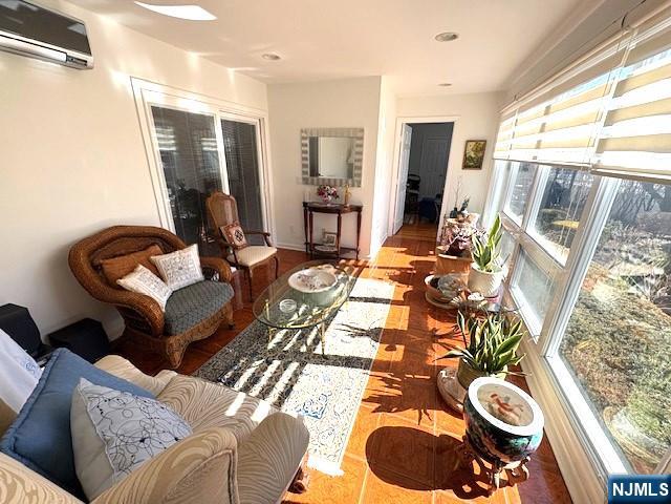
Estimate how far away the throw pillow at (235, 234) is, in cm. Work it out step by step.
Edge pixels: (229, 224), (238, 248)
Real size: about 28.6 cm
Size in the image = sqrt((238 - 229)^2 + (248 - 224)^2) = 26 px
Focal length: about 260 px
Depth = focal length * real size / size in the image = 260 * 28.6 / 26 = 286.0 cm
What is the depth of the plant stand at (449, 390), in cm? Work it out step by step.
Edge pixels: (442, 369), (461, 413)
Real size: about 30.5 cm
Size in the image = sqrt((461 - 442)^2 + (413 - 369)^2) = 48 px
Depth = focal length * real size / size in the image = 260 * 30.5 / 48 = 165.2 cm
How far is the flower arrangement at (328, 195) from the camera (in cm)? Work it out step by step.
Edge pixels: (317, 194), (338, 194)
Real size: about 29.9 cm
Size in the image = 338 - 317 = 21 px
Depth = focal length * real size / size in the image = 260 * 29.9 / 21 = 370.2 cm
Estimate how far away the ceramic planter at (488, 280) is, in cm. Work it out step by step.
Edge pixels: (468, 277), (502, 283)
Real size: about 27.6 cm
Size in the image = sqrt((502 - 468)^2 + (283 - 277)^2) = 35 px
Depth = focal length * real size / size in the image = 260 * 27.6 / 35 = 205.0 cm
